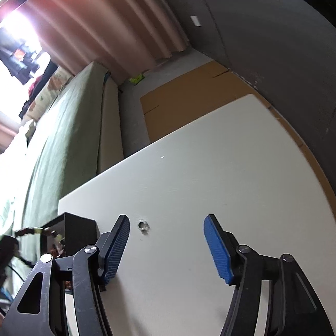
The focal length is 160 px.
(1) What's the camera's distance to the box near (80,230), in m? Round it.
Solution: 0.19m.
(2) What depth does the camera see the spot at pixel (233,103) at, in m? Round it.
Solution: 0.20m.
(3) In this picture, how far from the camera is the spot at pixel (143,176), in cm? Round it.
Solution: 22cm.
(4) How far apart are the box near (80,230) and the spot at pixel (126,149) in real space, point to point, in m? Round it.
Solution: 0.81m.
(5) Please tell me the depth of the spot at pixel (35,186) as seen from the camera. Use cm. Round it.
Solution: 46cm.
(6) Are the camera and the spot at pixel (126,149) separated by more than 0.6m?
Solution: Yes.
